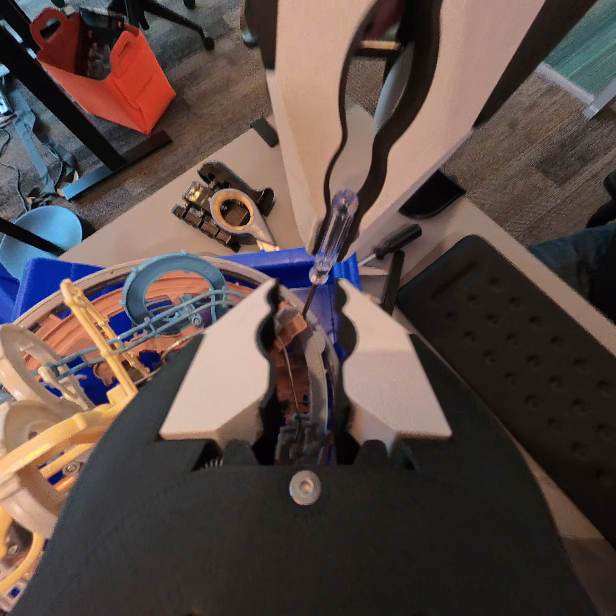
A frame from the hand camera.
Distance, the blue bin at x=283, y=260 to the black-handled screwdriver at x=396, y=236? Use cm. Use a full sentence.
A string stretched from the blue bin at x=283, y=260 to the black-handled screwdriver at x=396, y=236 would measure 11.9 cm.
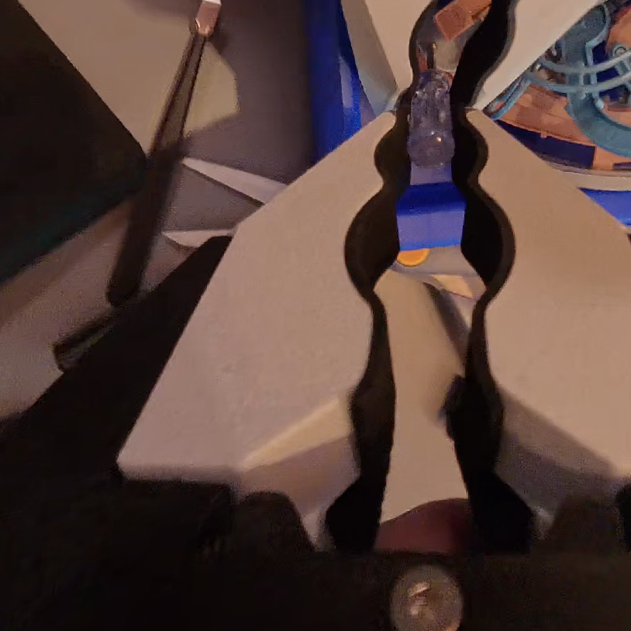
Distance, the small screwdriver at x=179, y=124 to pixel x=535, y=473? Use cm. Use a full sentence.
A string stretched from the small screwdriver at x=179, y=124 to pixel x=535, y=473 would measure 20.3 cm.
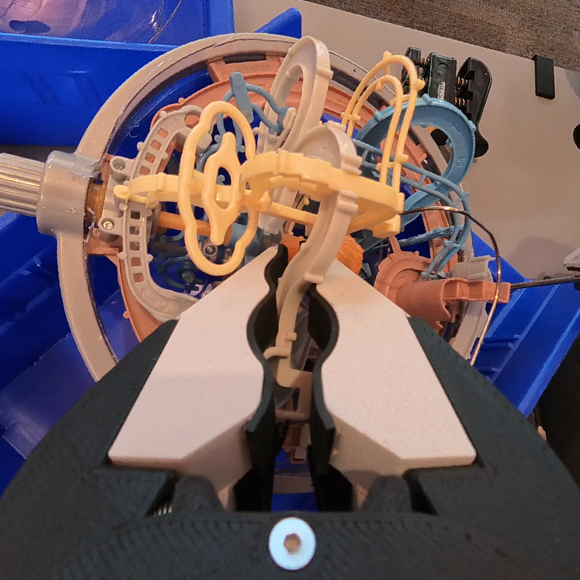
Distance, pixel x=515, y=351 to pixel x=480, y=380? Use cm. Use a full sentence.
A string stretched from pixel x=515, y=351 to pixel x=480, y=380 would measure 13.3 cm.
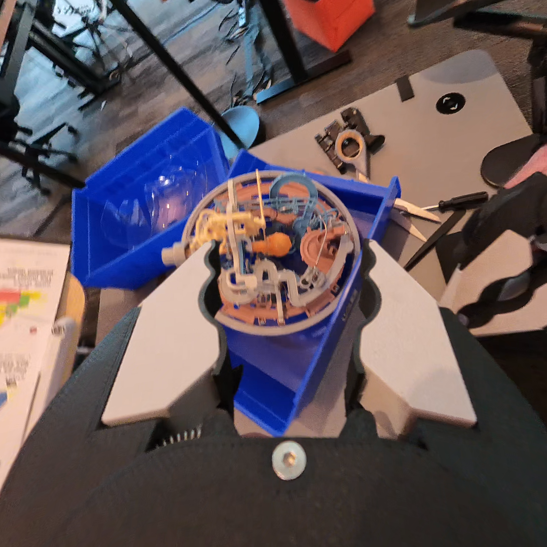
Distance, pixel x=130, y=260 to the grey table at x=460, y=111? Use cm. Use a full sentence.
A string stretched from pixel x=130, y=260 to the grey table at x=460, y=111 would measure 52.0 cm.
